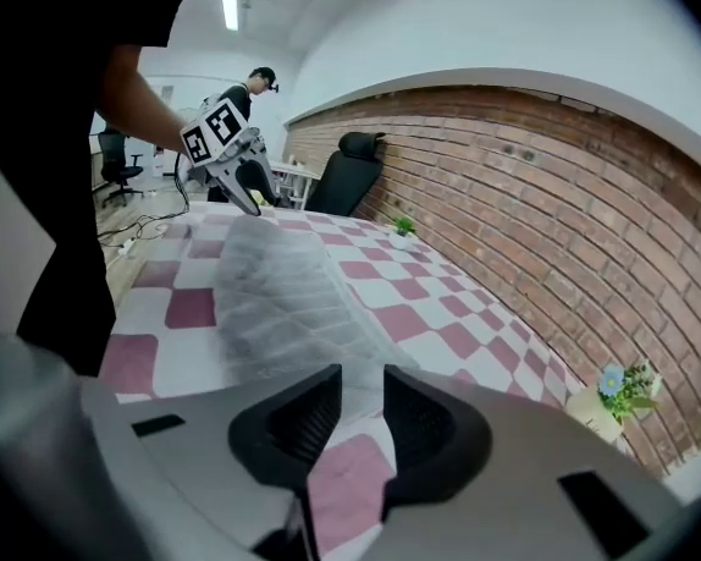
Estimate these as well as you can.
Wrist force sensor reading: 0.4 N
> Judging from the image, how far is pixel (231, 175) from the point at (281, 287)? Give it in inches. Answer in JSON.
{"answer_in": 8.4}
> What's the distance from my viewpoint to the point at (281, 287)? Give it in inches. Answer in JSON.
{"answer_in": 10.1}
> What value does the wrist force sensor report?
The wrist force sensor reports 0.4 N.
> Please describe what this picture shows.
A gripper's black fingers point towards a thin, translucent white sheet lying on a table with a pink-and-white checked covering, while a person holds another device with black-and-white markers nearby and a brick wall runs along the right.
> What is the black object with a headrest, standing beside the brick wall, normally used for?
Sitting on
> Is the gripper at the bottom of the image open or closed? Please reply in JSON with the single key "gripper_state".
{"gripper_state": "open"}
